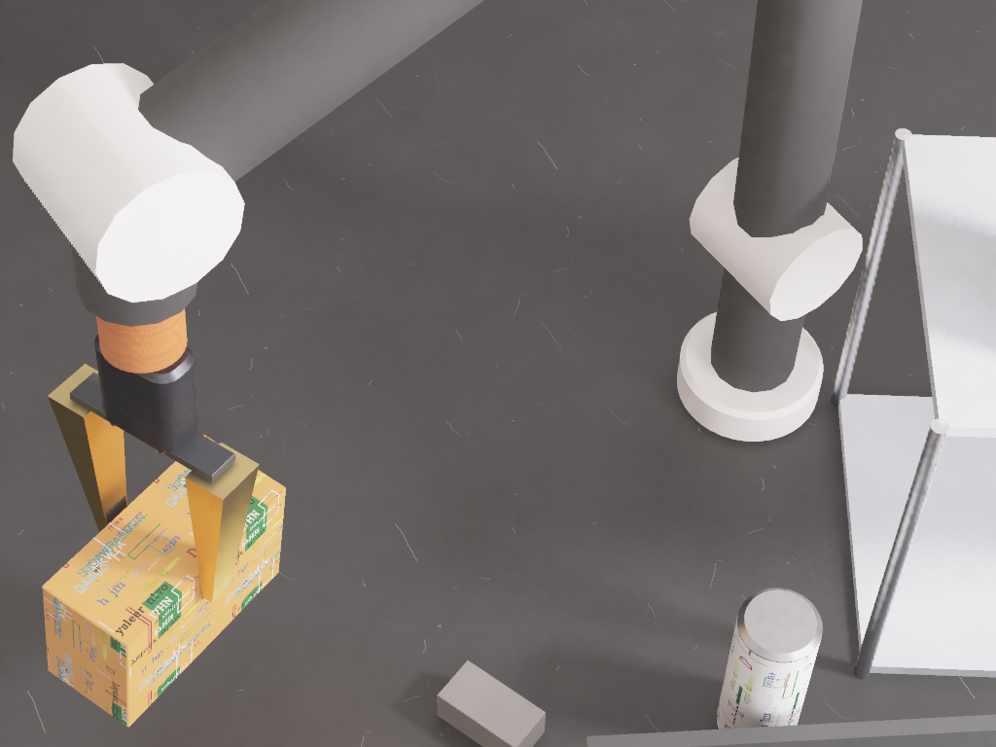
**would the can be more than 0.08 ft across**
yes

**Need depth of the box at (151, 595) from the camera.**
~4 ft

